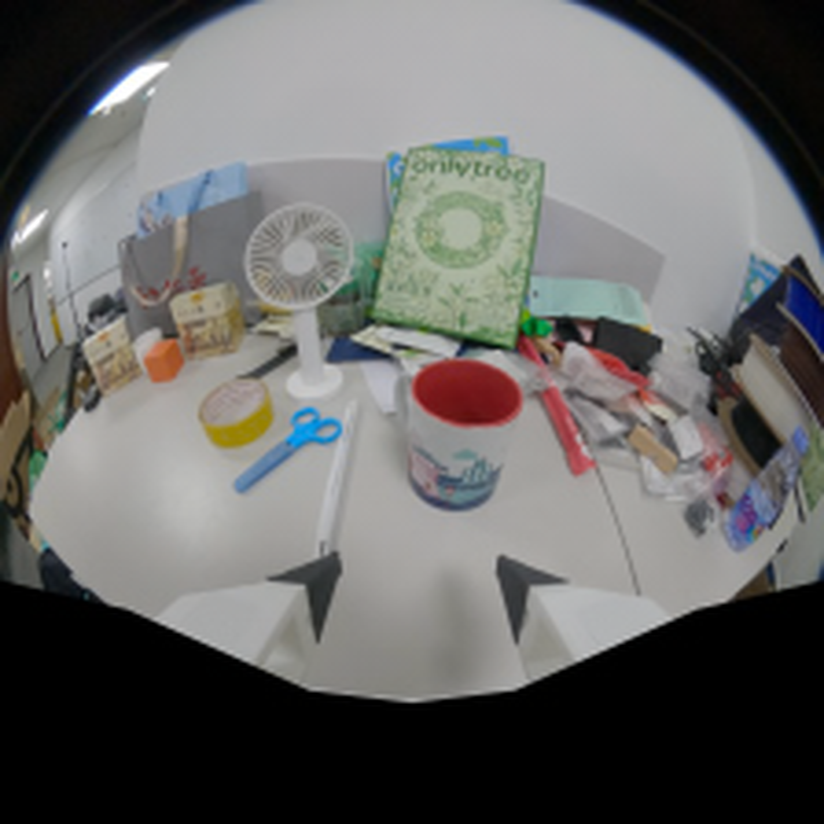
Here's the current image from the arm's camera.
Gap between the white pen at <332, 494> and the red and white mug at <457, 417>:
0.046 meters
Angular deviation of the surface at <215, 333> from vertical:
2 degrees
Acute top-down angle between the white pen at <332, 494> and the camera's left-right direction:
88 degrees
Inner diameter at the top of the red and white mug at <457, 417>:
0.076 meters
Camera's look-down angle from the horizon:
40 degrees
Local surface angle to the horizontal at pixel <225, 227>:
85 degrees
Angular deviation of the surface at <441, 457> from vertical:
1 degree
